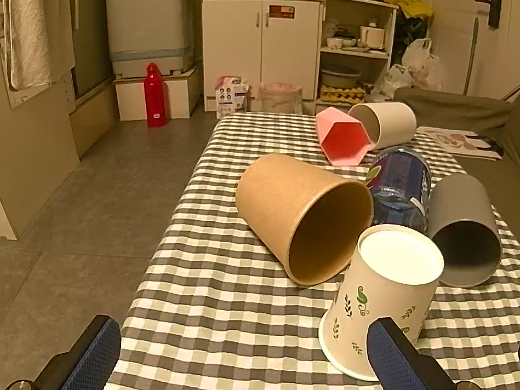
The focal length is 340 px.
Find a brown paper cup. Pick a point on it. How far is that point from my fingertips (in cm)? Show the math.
Where the fingertips would meet: pixel (241, 316), depth ≈ 13.1 cm
Brown paper cup: pixel (302, 214), depth ≈ 21.9 cm
Forward = object depth − fingertip depth = 21.9 − 13.1 = 8.8 cm
Right of the fingertips ≈ 4.0 cm
Down from the fingertips ≈ -4.4 cm
Total distance = √(forward² + right² + down²) = √(8.8² + 4.0² + (-4.4)²) = 10.6 cm
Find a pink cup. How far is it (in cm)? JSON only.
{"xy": [340, 135], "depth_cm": 41.4}
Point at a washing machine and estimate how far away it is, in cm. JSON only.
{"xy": [148, 9], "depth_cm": 159.7}
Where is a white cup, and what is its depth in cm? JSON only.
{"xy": [387, 122], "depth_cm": 43.8}
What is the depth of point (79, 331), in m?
0.80
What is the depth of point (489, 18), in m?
1.13
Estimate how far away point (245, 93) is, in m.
1.92
